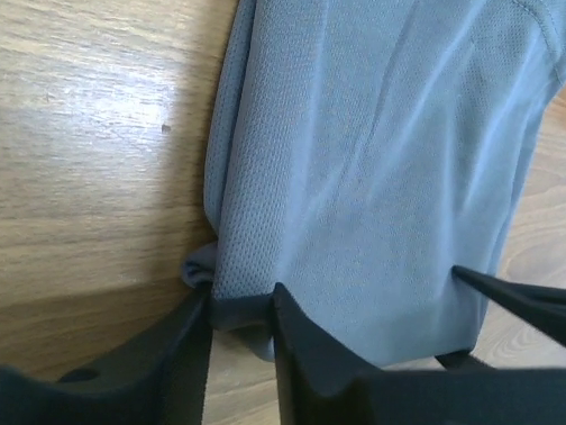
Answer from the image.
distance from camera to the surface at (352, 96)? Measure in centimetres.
17.1 cm
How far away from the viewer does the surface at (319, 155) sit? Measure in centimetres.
16.2 cm
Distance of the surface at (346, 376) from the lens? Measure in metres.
0.073 m
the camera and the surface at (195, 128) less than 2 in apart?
No
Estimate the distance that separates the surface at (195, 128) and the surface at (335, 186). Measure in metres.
0.060 m
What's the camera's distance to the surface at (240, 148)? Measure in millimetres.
135 mm
